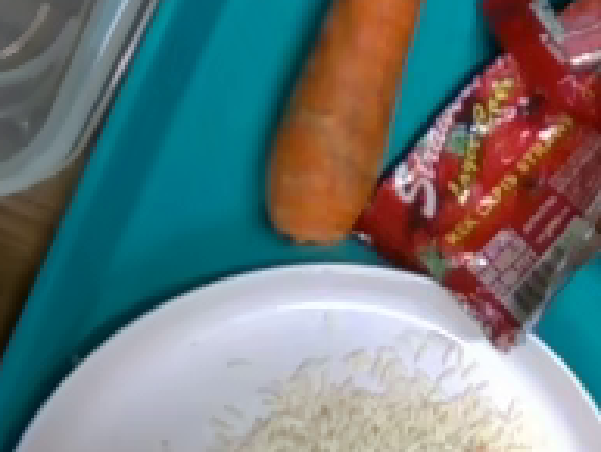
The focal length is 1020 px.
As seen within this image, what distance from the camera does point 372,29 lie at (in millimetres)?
267

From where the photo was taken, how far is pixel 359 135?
26.9 centimetres

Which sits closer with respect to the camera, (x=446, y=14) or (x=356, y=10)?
(x=356, y=10)

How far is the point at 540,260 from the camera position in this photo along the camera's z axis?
0.895ft

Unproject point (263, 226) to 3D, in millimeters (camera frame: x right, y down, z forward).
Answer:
(-9, 0, 294)

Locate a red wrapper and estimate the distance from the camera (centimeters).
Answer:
[552,95], 27.9 centimeters

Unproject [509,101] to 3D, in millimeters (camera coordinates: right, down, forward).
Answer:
(59, -35, 286)

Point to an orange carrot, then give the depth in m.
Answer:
(362,29), 0.267 m

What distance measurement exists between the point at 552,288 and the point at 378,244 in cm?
5.0

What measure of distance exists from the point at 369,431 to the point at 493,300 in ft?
0.178

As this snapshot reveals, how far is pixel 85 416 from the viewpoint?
0.280 m

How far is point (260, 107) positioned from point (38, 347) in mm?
88

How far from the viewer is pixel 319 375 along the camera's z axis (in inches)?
11.51

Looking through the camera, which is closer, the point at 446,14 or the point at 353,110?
the point at 353,110

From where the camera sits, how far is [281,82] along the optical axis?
0.964 ft

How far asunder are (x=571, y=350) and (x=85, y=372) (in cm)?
14.2

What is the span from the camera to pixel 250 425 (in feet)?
0.954

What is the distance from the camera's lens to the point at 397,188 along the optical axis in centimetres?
28.8
